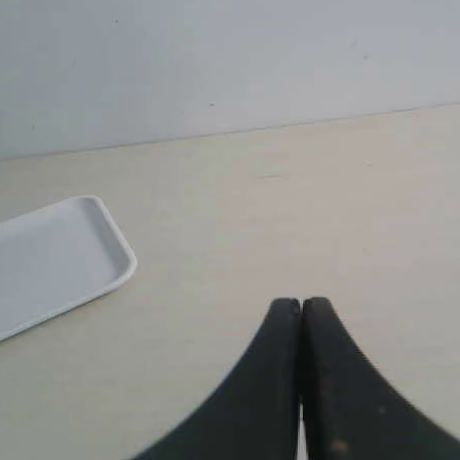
1. Would the gripper still be short of the white tray at 38,266 after advancing 20 centimeters in the direction it points? Reply YES or NO.
YES
2. Lateral offset, tool tip to the white tray at 38,266? Roughly is fine. Answer in a sentence.
Laterally, the white tray at 38,266 lies away from the gripper tips by 24 centimeters left.
